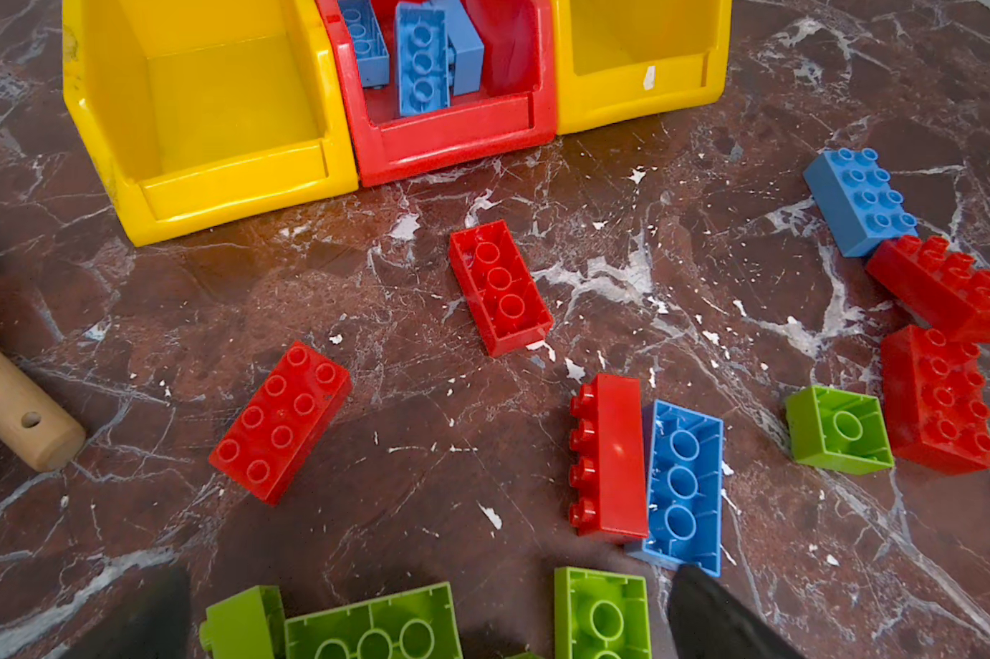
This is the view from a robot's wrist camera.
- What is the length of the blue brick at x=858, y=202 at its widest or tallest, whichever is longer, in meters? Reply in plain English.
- The maximum extent of the blue brick at x=858, y=202 is roughly 0.060 m.
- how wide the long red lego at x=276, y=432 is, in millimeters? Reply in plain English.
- Edge to edge, the long red lego at x=276, y=432 spans 35 mm.
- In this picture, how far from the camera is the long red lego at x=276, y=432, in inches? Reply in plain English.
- From the viewpoint of this photo, the long red lego at x=276, y=432 is 8.3 in away.
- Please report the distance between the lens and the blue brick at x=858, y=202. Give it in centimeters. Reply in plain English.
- Relative to the camera, the blue brick at x=858, y=202 sits at a depth of 28.9 cm.
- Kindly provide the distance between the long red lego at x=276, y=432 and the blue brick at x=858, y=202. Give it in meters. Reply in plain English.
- Straight-line distance, the long red lego at x=276, y=432 to the blue brick at x=858, y=202: 0.351 m.
